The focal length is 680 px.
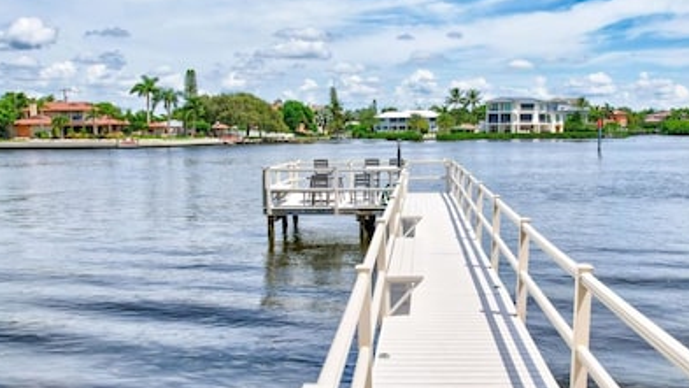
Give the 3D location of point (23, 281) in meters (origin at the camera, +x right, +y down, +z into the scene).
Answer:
(-7.82, 2.14, 17.43)

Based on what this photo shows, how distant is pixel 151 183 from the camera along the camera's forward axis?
1894 inches

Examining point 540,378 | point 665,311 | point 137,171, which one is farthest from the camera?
point 137,171

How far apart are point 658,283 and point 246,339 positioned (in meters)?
9.30

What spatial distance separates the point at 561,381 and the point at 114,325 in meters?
8.27

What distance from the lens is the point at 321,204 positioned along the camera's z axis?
20692mm

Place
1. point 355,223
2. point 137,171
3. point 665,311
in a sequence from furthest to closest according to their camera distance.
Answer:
point 137,171 > point 355,223 > point 665,311

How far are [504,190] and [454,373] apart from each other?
3434cm

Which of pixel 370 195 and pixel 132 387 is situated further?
pixel 370 195

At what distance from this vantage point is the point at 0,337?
1265cm

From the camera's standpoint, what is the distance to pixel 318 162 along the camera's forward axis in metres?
23.6

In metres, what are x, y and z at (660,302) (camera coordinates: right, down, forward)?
(6.35, 2.19, 13.21)

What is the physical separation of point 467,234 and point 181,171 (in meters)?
51.1

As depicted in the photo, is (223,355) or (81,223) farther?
(81,223)

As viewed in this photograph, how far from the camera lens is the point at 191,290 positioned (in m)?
15.8

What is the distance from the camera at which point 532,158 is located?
245ft

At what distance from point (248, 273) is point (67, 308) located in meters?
4.44

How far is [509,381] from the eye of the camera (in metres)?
5.65

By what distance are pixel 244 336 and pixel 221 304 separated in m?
2.49

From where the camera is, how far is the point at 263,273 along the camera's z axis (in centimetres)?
1756

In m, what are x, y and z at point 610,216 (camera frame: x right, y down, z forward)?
(10.77, 0.93, 26.62)

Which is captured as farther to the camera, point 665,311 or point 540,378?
point 665,311

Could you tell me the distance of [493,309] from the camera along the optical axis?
785cm
